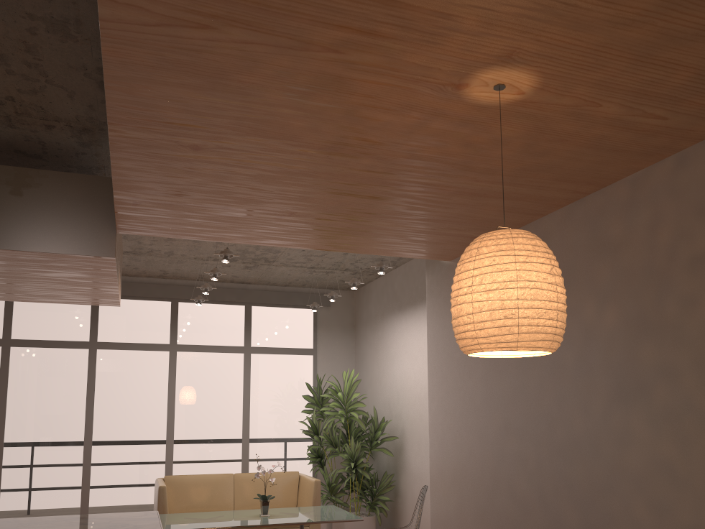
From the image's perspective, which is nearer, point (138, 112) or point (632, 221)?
point (138, 112)

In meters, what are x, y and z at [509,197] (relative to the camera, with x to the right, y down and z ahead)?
(0.91, -0.39, 3.74)

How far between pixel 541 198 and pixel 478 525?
7.88 ft

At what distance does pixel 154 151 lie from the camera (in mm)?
3098

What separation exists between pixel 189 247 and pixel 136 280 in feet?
6.29

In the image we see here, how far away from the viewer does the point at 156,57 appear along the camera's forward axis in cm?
231

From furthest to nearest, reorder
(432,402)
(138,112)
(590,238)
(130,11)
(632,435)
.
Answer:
(432,402) > (590,238) > (632,435) > (138,112) > (130,11)

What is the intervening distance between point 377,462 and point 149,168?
605 centimetres

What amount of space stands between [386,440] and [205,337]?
299 cm

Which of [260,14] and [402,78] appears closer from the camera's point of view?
[260,14]

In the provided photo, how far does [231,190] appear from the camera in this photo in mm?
3618

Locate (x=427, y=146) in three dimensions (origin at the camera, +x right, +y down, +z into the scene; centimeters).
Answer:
(35, -55, 305)

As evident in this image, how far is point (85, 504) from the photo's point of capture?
25.7 ft

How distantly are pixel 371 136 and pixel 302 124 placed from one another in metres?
0.32

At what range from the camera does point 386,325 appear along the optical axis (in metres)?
8.36

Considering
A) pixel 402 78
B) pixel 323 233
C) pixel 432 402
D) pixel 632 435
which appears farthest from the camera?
pixel 432 402

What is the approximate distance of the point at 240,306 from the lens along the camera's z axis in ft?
29.7

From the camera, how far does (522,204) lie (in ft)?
12.7

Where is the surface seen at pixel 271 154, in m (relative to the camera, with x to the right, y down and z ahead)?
(-0.39, -0.53, 3.13)

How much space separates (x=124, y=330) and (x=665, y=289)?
280 inches

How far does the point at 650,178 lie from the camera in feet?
10.7

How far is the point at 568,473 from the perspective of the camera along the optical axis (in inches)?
142

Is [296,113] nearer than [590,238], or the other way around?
[296,113]
